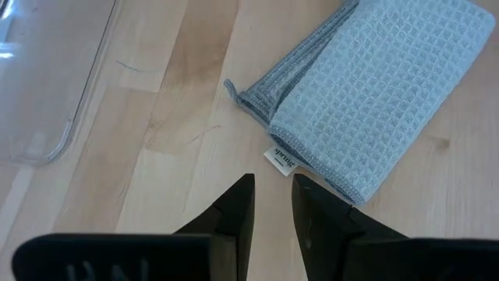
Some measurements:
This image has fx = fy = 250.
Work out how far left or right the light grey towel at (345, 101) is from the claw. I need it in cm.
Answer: right: 5.7 centimeters
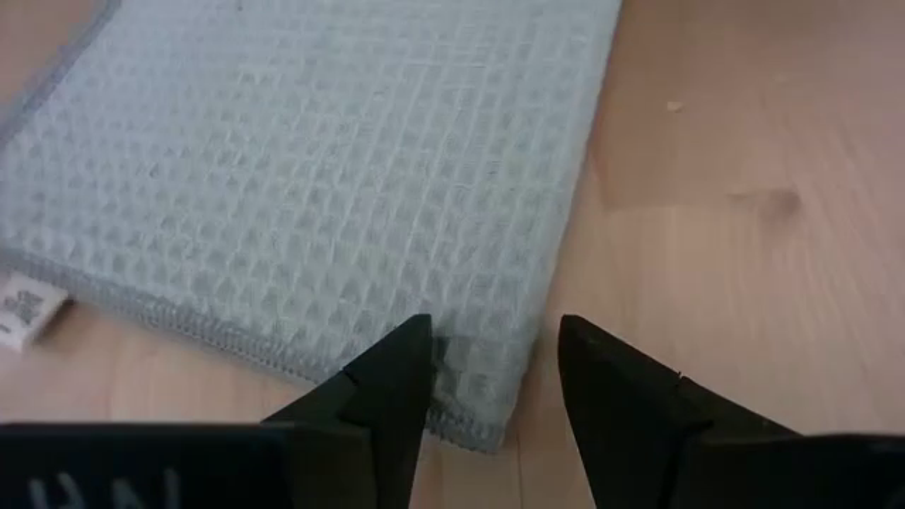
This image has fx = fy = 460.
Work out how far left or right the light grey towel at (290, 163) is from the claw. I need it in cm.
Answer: left: 5.9 centimeters
